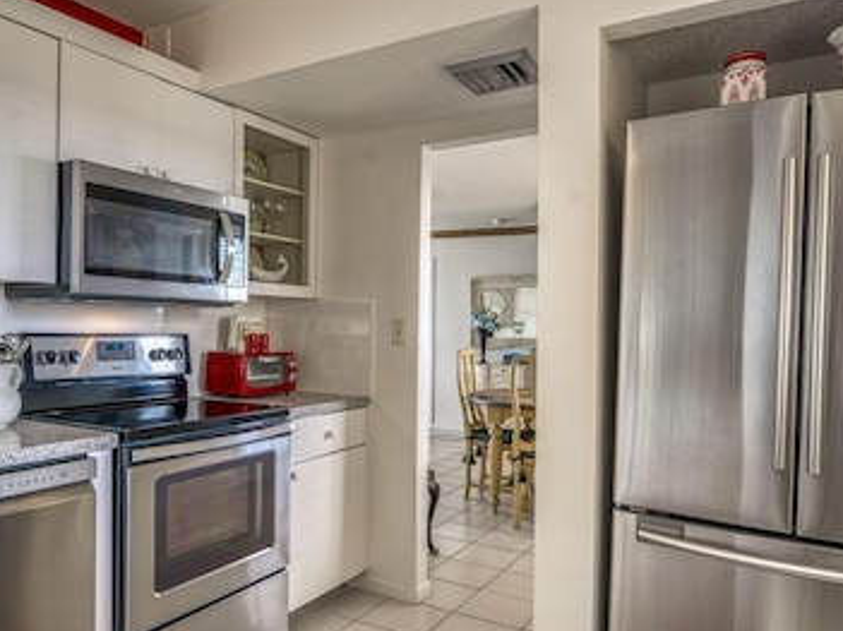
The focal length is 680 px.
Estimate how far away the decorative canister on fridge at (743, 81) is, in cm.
180.8
